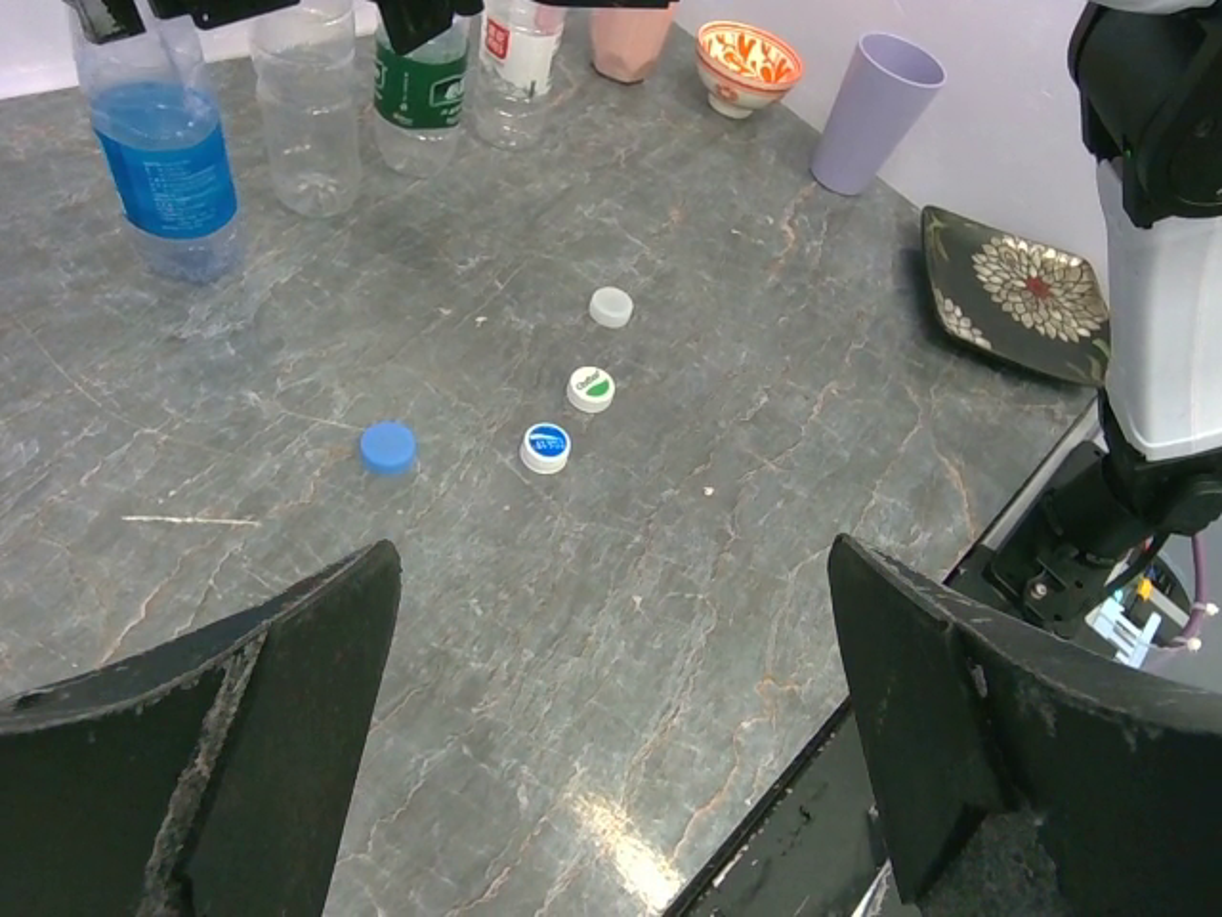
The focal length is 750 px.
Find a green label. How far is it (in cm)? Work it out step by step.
Location: (417, 96)
Endpoints: (375, 84), (462, 94)
Span in the image = √((462 − 375)² + (94 − 84)²) = 88 px
Physical span ≈ 6.2 cm
Depth = focal length × physical span ÷ span in the image = 750 × 6.2 ÷ 88 = 52.8 cm
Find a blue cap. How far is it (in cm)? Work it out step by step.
Location: (388, 444)
Endpoints: (359, 448), (415, 448)
Span in the image = 415 − 359 = 56 px
Physical span ≈ 3.2 cm
Depth = focal length × physical span ÷ span in the image = 750 × 3.2 ÷ 56 = 42.9 cm
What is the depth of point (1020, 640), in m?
0.094
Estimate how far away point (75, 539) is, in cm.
38.2
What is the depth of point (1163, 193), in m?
0.291
